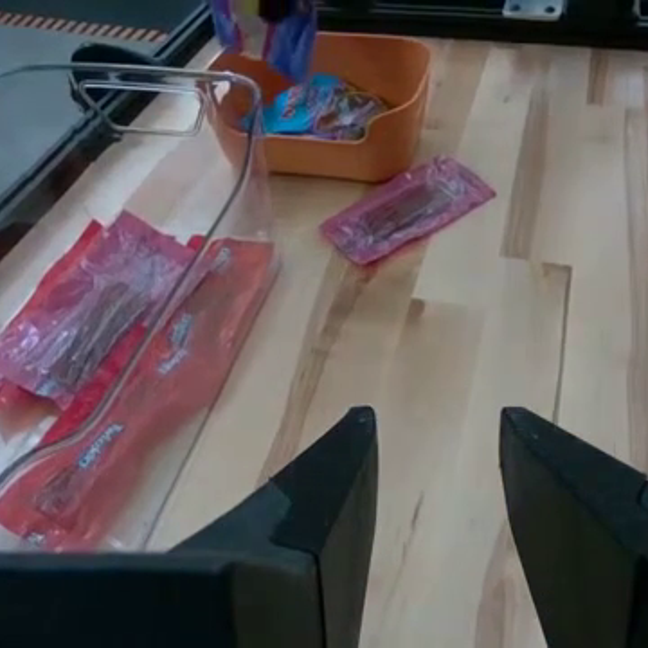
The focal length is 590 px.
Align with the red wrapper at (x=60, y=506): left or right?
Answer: From what I can see, left.
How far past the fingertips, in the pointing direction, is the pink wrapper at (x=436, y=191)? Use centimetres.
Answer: Estimated 30.1 cm.
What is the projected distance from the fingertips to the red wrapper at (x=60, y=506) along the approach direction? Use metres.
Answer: Close to 0.119 m.
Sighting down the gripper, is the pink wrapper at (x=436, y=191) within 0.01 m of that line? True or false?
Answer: false
